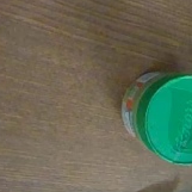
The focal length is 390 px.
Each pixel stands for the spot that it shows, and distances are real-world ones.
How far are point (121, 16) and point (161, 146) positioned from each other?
0.423ft

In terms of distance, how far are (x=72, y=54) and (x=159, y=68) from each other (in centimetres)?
7.7

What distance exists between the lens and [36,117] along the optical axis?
0.342 metres

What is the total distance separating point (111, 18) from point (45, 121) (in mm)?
103

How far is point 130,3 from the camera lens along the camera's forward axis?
34.4 cm

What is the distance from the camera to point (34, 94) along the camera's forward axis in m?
0.340

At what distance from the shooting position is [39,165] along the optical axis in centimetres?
34.6

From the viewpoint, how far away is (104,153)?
1.157ft

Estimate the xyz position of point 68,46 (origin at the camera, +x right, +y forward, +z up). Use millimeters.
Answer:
(-21, 341, 41)

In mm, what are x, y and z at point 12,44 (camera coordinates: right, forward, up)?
(-63, 335, 41)

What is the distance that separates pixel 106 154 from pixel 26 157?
6.5 centimetres

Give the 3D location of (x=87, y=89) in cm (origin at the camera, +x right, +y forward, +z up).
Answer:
(-0.5, 34.6, 0.5)

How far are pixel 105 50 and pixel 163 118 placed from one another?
0.326 ft

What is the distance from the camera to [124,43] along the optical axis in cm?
34.7

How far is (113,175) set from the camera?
0.356 metres

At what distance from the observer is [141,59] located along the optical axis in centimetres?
35.0

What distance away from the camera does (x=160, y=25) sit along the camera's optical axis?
0.350 metres
